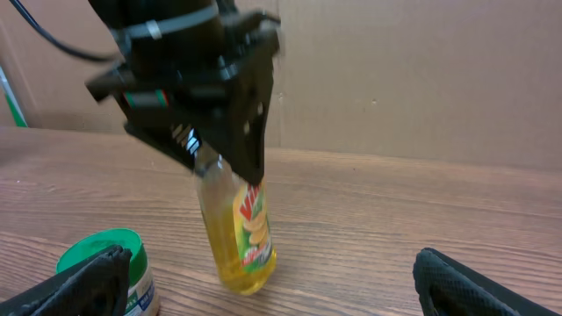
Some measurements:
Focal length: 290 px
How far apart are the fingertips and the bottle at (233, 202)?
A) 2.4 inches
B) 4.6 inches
B)
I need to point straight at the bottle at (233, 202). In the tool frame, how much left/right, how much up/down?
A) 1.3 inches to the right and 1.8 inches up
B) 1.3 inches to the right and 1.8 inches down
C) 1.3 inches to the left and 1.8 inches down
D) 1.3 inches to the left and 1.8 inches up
C)
